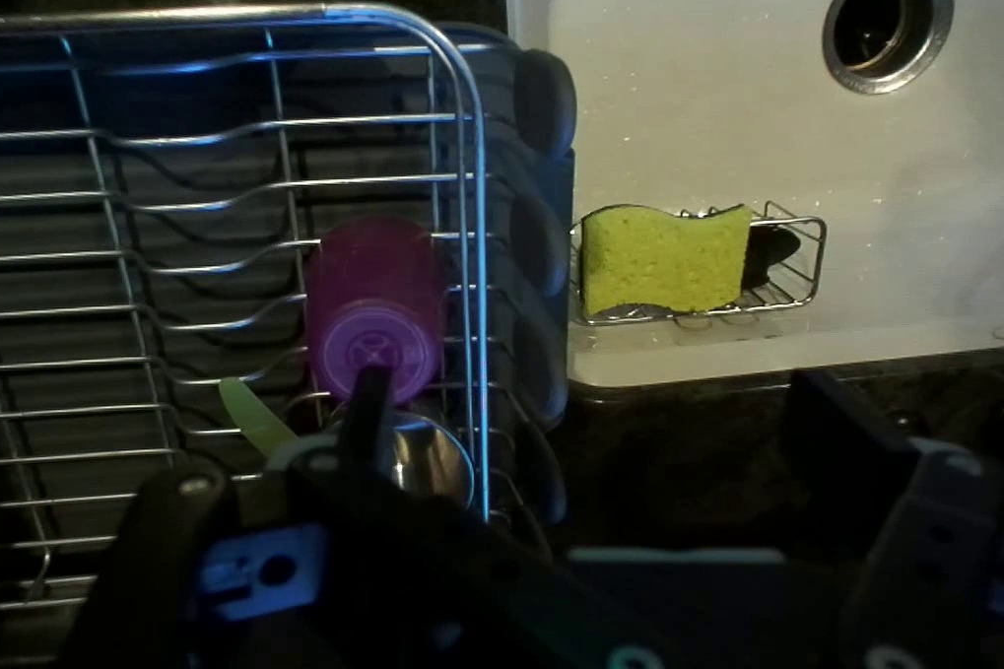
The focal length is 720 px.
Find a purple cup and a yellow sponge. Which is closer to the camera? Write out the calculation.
Purple cup: pixel (376, 278), depth ~ 31.8 cm
Yellow sponge: pixel (661, 258), depth ~ 50.5 cm
Compare the depths: 31.8 < 50.5
Closer to the camera: purple cup
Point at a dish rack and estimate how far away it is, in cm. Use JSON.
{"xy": [92, 169], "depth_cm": 36.7}
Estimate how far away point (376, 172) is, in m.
0.382
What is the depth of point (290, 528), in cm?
11.2
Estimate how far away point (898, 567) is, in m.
0.086
